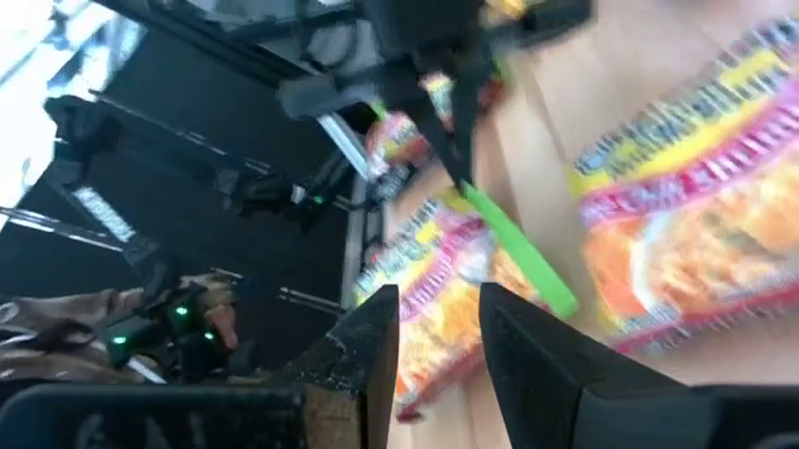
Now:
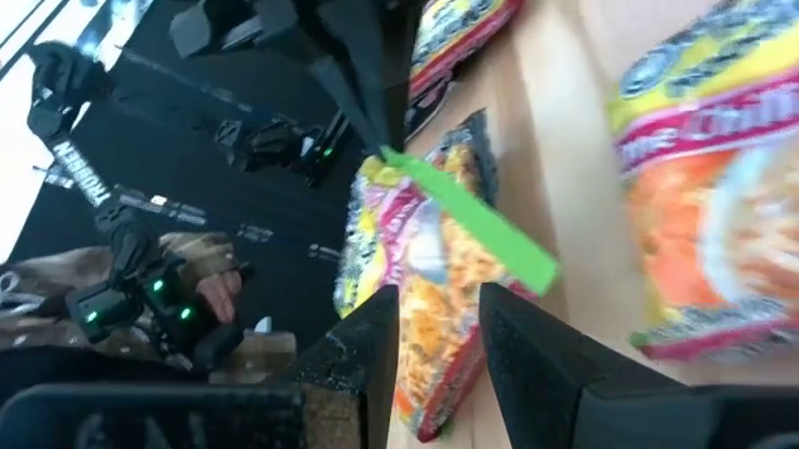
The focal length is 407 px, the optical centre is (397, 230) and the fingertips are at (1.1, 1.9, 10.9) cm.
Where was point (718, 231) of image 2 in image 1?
[641, 267]
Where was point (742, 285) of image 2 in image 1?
[657, 301]
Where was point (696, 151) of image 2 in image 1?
[627, 216]
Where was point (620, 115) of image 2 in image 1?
[578, 187]
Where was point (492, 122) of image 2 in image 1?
[479, 180]
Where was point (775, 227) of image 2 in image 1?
[673, 265]
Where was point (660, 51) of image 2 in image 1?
[603, 148]
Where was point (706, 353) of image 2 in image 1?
[639, 347]
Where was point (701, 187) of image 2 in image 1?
[631, 239]
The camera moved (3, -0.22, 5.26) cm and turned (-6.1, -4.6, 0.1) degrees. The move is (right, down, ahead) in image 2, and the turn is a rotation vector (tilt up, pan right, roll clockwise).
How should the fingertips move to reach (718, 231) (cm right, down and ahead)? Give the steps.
Same point in image 1: (641, 267)
Lens distortion: small
Without the rotation = (641, 267) rotated by (6.1, 4.6, -0.1) degrees = (687, 224)
Shift in x = 687 - 718 = -31 px
Pixels from centre = 687 - 397 = 290 px
Depth = (focal length * move right - pixels from centre * move ahead) / shift = (407 * 3 - 290 * 5.26) / (-31) = (1221 - 1525.4) / (-31) = -304.4 / (-31) = 9.8 cm
Right of the camera = (x - centre x) * depth / focal length = (718 - 397) * 9.8 / 407 = 7.7 cm
Down from the camera = (y - centre y) * depth / focal length = (231 - 230) * 9.8 / 407 = 0.0 cm
From the fingertips = (right, down, depth) - fingertips = (7.7, 0.0, 9.8) - (1.1, 1.9, 10.9) = (6.6, -1.9, -1.1) cm
Between the fingers? no
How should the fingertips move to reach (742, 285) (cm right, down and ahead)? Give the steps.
Same point in image 1: (657, 301)
Lens distortion: small
Without the rotation = (657, 301) rotated by (6.1, 4.6, -0.1) degrees = (702, 259)
Shift in x = 702 - 742 = -40 px
Pixels from centre = 702 - 397 = 305 px
Depth = (focal length * move right - pixels from centre * move ahead) / shift = (407 * 3 - 305 * 5.26) / (-40) = (1221 - 1604.3) / (-40) = -383.3 / (-40) = 9.6 cm
Right of the camera = (x - centre x) * depth / focal length = (742 - 397) * 9.6 / 407 = 8.1 cm
Down from the camera = (y - centre y) * depth / focal length = (285 - 230) * 9.6 / 407 = 1.3 cm
From the fingertips = (right, down, depth) - fingertips = (8.1, 1.3, 9.6) - (1.1, 1.9, 10.9) = (7.0, -0.6, -1.3) cm
Between the fingers? no
